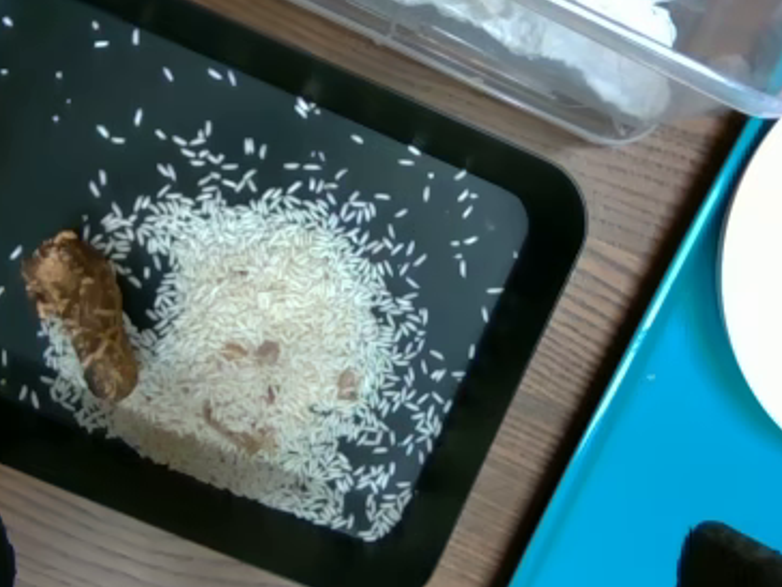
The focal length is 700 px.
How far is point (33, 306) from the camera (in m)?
0.292
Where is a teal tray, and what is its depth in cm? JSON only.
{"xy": [686, 461], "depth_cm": 30.9}
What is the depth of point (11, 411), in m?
0.295
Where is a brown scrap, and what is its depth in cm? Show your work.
Position in the image: (67, 269)
Edges: (45, 244), (136, 382)
Span in pixels = sqrt((136 - 45)^2 + (382 - 244)^2) = 165 px
Physical span: about 6.4 cm
Distance = focal length * physical span / span in pixels = 700 * 6.4 / 165 = 27.2 cm
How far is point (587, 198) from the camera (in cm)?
29.9
